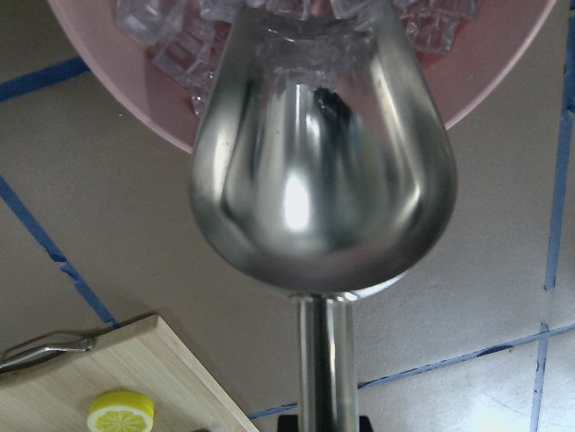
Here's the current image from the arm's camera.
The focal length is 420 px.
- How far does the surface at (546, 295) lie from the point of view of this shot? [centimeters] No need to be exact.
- 42 centimeters from the camera.
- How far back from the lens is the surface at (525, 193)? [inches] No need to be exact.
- Depth: 13 inches.
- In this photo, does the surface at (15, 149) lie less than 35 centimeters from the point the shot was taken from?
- Yes
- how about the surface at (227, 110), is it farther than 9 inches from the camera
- No
